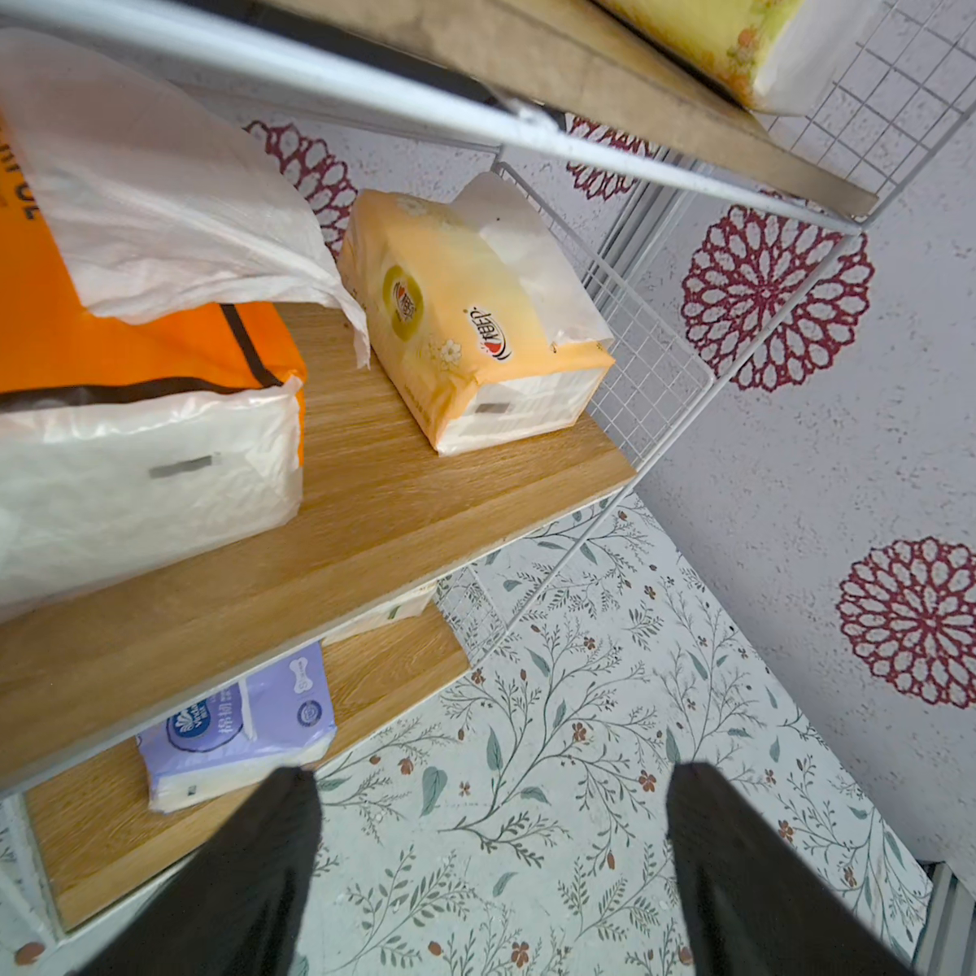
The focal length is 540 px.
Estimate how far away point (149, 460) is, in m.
0.137
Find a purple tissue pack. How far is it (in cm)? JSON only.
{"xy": [260, 726], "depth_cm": 32.3}
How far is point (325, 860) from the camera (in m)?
0.357
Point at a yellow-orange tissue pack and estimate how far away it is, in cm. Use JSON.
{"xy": [493, 371], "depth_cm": 23.0}
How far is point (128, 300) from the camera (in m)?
0.133
